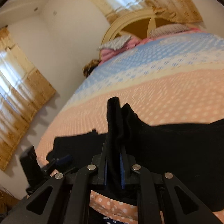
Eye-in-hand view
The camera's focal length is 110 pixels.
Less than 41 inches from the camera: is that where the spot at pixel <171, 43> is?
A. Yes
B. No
A.
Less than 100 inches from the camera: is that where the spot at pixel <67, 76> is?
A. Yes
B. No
A.
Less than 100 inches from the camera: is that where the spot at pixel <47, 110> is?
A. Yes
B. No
A.
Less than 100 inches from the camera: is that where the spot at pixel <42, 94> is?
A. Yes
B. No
A.
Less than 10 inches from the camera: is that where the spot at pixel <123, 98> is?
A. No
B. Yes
A.
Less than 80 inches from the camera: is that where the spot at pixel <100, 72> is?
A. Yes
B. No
A.
